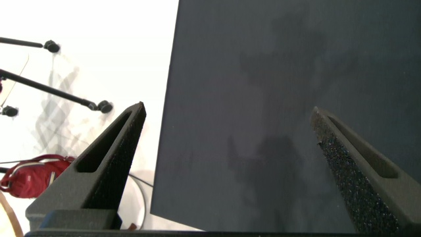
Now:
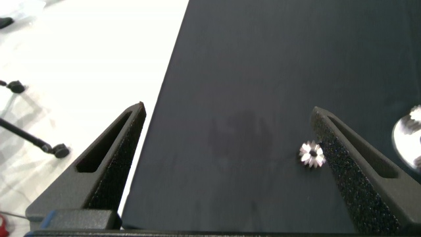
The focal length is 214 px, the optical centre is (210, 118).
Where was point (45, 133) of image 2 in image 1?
[88, 91]
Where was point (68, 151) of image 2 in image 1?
[111, 106]
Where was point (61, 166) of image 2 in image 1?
[109, 120]
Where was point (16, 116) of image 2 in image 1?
[61, 76]
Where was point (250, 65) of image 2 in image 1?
[276, 30]
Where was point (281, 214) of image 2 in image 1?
[305, 219]
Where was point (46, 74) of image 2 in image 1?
[72, 29]
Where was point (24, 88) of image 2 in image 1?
[59, 47]
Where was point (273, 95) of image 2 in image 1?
[306, 74]
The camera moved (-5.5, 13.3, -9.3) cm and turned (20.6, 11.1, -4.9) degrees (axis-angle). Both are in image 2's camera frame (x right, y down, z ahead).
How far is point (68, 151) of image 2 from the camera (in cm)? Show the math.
In image 1: (111, 106)
Lens distortion: small
Corrected for the turn = (111, 106) rotated by (-20.6, -11.1, 4.9) degrees = (47, 176)
Parallax in y = 176 - 151 = 25 px
Pixels from centre = 176 - 118 = 58 px
Depth = (focal length * move down - pixels from centre * move ahead) / parallax = (214 * 13.3 - 58 * (-9.3)) / 25 = (2846.2 - (-539.4)) / 25 = 3385.6 / 25 = 135.4 cm
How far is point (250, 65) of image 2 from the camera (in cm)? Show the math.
In image 1: (276, 30)
Lens distortion: small
Corrected for the turn = (276, 30) rotated by (-20.6, -11.1, 4.9) degrees = (233, 117)
Parallax in y = 117 - 65 = 52 px
Pixels from centre = 117 - 118 = -1 px
Depth = (focal length * move down - pixels from centre * move ahead) / parallax = (214 * 13.3 - (-1) * (-9.3)) / 52 = (2846.2 - 9.3) / 52 = 2836.9 / 52 = 54.6 cm
